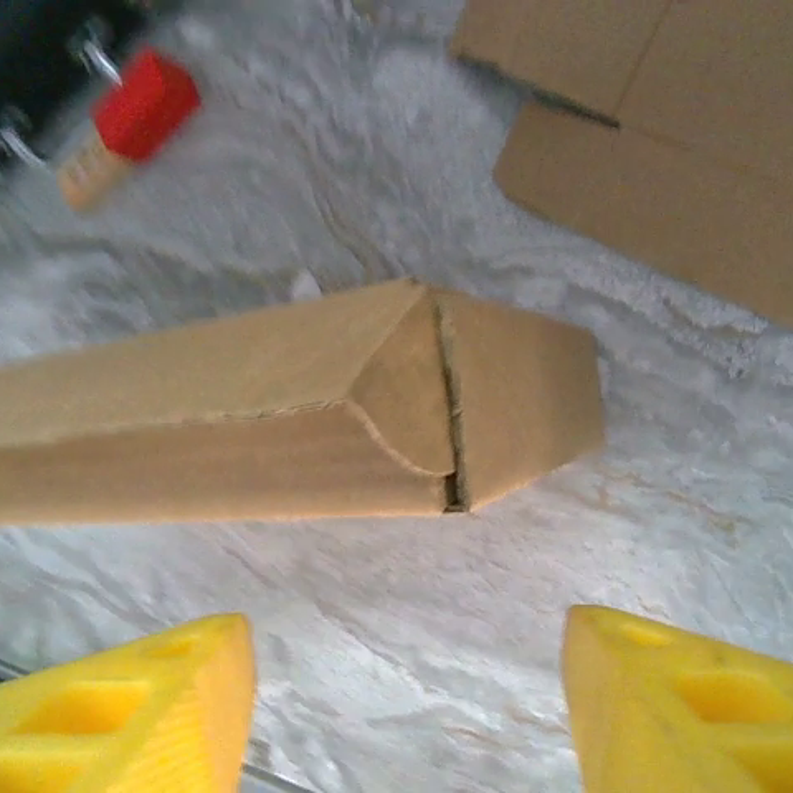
Operator: Compute the displacement from the fingertips to the box seen at 732,141 in the end-effector frame.
Robot: 130 millimeters to the right, then 56 millimeters up, then 201 millimeters forward
Operator: In gripper terms, how much left/right and up/down until the tool tip points at the cardboard seen at 402,397?
Robot: 1 millimeter to the left, then 14 millimeters up
Operator: Identify whether the red block is left or right of the gripper in the image.
Robot: left
Operator: Vertical offset of the red block w.r.t. gripper axis, end-effector frame.
Robot: 71 millimeters up
Operator: What's the approach distance from the fingertips to the cardboard seen at 402,397?
Robot: 53 millimeters
